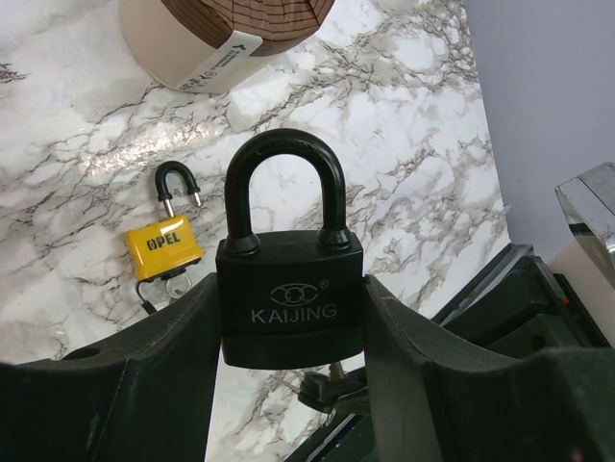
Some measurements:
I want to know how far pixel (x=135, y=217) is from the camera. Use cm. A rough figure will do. About 28 centimetres
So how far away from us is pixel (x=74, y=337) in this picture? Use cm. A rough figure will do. About 26 centimetres
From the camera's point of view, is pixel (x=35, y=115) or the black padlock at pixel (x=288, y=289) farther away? Pixel (x=35, y=115)
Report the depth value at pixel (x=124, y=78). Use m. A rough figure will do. About 0.27 metres
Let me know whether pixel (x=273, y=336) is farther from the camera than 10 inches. Nope
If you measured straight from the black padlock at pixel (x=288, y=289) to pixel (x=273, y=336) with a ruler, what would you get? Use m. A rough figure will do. About 0.02 metres
